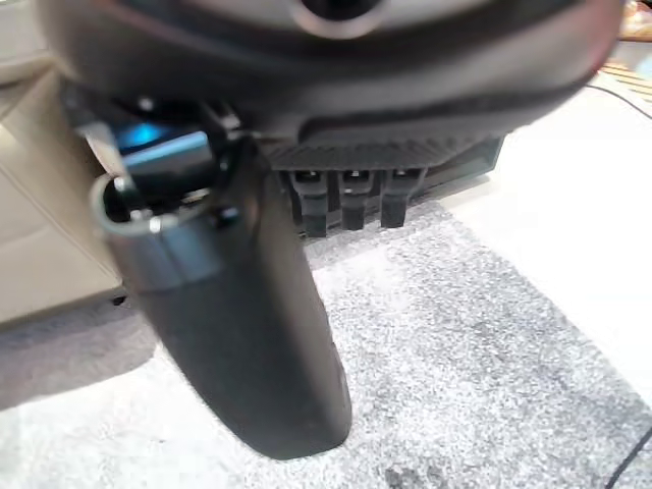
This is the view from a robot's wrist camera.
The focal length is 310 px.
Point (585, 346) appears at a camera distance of 42.2 centimetres.
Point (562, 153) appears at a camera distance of 69.6 centimetres.
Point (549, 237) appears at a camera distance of 55.3 centimetres.
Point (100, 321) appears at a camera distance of 56.5 centimetres.
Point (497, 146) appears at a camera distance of 62.6 centimetres.
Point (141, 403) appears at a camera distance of 45.3 centimetres.
